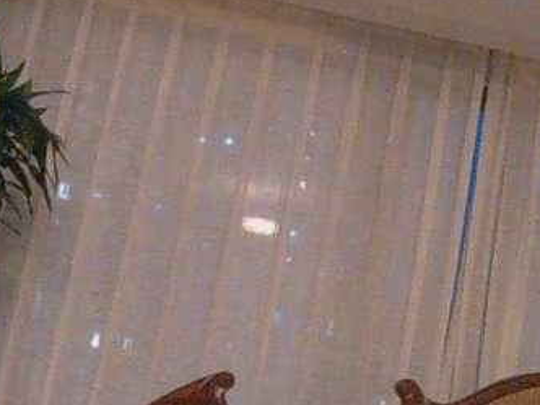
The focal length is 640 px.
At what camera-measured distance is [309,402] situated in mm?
2494

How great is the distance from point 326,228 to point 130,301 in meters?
0.837

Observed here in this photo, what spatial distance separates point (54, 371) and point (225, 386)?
88.7 centimetres

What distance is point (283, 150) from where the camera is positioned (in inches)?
105.50

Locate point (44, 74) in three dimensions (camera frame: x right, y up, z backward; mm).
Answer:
(-912, 514, -2678)

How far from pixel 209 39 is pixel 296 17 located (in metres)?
0.382

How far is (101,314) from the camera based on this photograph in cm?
250.0

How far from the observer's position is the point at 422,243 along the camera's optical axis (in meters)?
2.644

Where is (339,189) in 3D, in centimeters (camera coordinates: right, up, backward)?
(28.3, 4.8, -266.2)

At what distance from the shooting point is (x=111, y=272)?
8.317ft

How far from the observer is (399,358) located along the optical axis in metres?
2.547

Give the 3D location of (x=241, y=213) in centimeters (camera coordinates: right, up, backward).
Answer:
(-11.5, -5.0, -261.5)

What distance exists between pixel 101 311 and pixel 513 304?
1.688m

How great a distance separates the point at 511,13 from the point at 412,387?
1.373m

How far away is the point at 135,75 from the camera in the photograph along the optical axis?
8.882 ft

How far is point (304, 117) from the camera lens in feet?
8.909

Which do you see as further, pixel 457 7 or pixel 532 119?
pixel 532 119

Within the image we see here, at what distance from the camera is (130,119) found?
2667mm

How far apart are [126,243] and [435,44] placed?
60.93 inches
